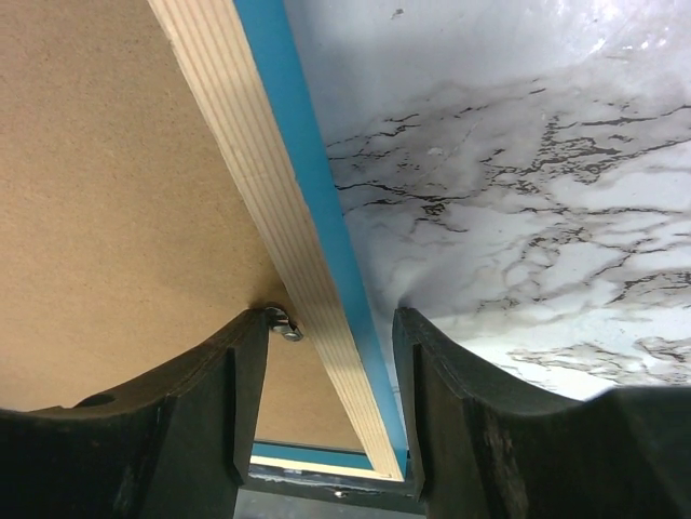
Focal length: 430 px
Q: how far is pixel (252, 303) from pixel (272, 473) in real life
A: 250 mm or so.
Q: In three-dimensional space, how far apart are pixel (191, 371) and pixel (369, 471)?
A: That's roughly 169 mm.
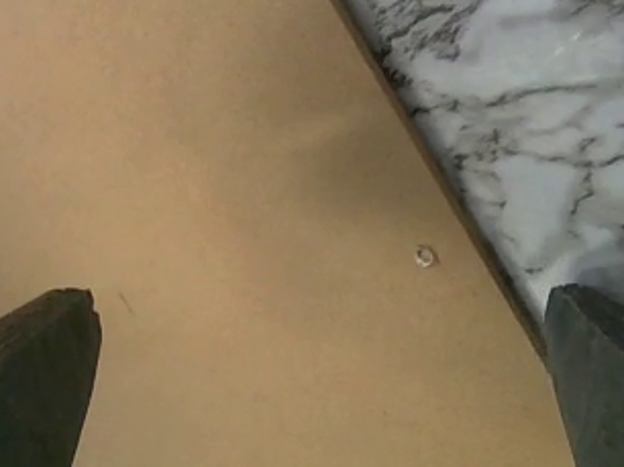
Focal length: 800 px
Q: how far is pixel (445, 33) from pixel (427, 147) in real life
A: 25 mm or so.
Q: In three-dimensional space, how far apart are pixel (486, 417) and pixel (341, 82)?
A: That's roughly 86 mm.
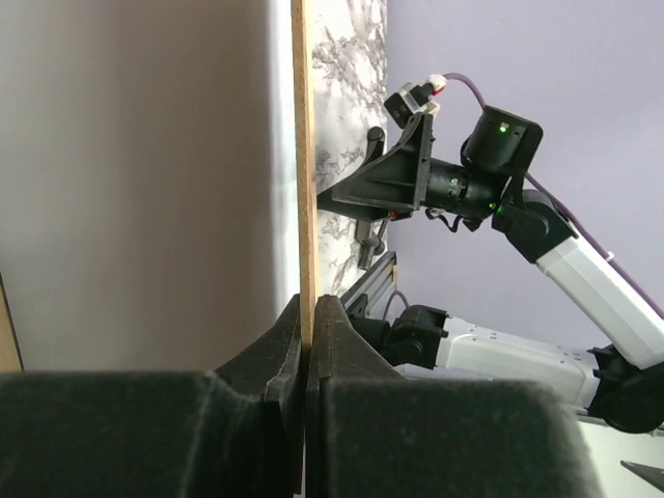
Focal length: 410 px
Q: how far is pixel (399, 77) from pixel (33, 83) in real life
A: 687 mm or so.
Q: In three-dimensional space, how far apart are pixel (435, 283) and pixel (168, 119)?
A: That's roughly 706 mm.
